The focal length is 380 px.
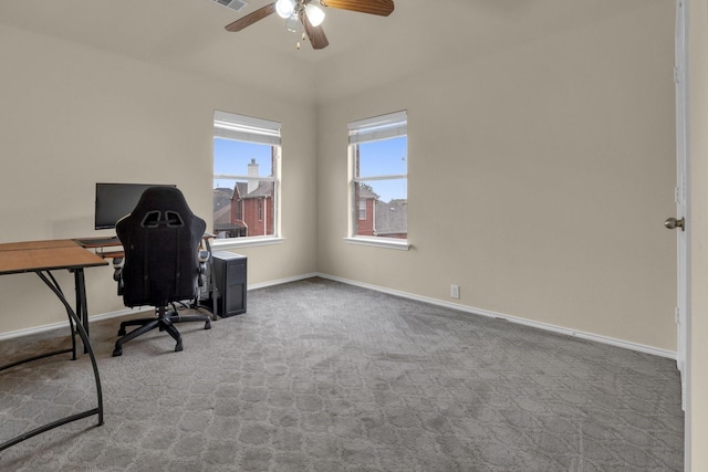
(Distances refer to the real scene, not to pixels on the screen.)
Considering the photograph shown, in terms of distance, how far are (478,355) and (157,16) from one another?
13.1 feet

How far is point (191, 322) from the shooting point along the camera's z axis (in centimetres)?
345

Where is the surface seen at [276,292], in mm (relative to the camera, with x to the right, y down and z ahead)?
(-968, 701, 4711)

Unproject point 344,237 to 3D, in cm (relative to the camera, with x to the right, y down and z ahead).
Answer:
(-13, 2, 523)

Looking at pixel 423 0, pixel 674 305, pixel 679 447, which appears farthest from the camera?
pixel 423 0

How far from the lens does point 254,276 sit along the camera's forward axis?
4.89 metres

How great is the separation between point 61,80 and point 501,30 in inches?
154

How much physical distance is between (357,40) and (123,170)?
2.79m

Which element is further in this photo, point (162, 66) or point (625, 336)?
point (162, 66)

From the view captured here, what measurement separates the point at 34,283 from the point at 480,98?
173 inches

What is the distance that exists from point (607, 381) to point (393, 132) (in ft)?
10.7

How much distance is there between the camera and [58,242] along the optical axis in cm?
273

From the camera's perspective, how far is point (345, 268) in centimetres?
523

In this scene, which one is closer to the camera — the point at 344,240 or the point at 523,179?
the point at 523,179

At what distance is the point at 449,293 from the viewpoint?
4059mm

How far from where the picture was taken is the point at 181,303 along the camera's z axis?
13.4 ft

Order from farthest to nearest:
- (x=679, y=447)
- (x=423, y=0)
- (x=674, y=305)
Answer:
1. (x=423, y=0)
2. (x=674, y=305)
3. (x=679, y=447)

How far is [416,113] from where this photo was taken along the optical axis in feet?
14.0

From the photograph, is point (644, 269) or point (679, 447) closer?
point (679, 447)

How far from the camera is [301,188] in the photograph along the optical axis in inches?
212

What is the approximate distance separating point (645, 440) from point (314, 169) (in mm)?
4638

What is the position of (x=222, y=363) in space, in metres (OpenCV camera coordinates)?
(-0.92, 0.89, 2.66)

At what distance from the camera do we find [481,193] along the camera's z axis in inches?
148
